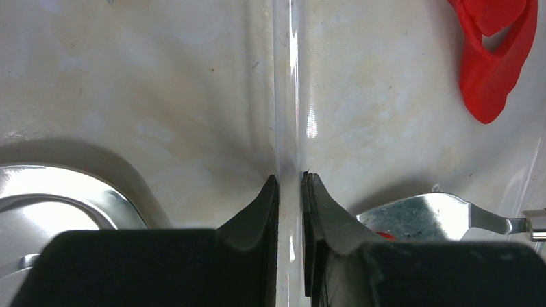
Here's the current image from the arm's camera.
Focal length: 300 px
Measured at the fingertips, my distance to the metal tray at pixel (57,200) is 10 centimetres.
Distance from the claw tips to the spatula at pixel (432,216) is estimated at 10 centimetres.
